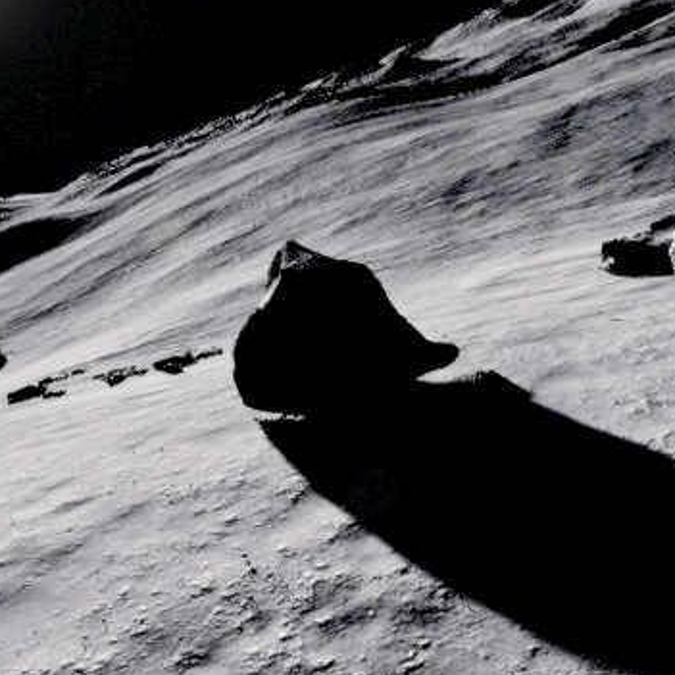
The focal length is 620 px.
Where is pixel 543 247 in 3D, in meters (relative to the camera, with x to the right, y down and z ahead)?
(7.91, -3.57, 25.73)

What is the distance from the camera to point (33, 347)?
5177 centimetres

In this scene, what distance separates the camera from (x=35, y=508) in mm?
7742

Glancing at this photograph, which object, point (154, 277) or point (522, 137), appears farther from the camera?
point (154, 277)

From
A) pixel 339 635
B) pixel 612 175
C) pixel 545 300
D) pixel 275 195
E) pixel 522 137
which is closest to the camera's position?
pixel 339 635

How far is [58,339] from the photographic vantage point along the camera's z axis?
5017 cm

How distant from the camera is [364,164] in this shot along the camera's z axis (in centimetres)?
6832

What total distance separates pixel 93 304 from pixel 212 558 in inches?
2304

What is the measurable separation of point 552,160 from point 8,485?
42.2 m

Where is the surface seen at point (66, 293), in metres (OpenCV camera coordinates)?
(-32.63, -5.33, 70.01)

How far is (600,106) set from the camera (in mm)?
53547

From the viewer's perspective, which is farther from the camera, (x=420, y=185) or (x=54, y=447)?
(x=420, y=185)

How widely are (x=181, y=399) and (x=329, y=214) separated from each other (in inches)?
1634

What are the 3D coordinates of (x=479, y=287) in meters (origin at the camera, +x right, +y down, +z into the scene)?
(4.36, -1.58, 20.35)

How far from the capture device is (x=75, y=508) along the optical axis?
744 centimetres

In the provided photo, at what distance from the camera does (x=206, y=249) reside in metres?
60.6

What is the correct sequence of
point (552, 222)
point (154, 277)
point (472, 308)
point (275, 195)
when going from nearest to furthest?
point (472, 308), point (552, 222), point (154, 277), point (275, 195)

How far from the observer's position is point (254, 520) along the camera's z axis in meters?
6.31

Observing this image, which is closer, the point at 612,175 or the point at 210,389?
the point at 210,389

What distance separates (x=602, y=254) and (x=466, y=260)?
29.9 ft

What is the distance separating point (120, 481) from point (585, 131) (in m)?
48.0

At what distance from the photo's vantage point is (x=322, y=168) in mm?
77335

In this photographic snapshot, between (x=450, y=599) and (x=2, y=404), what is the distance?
18788 mm
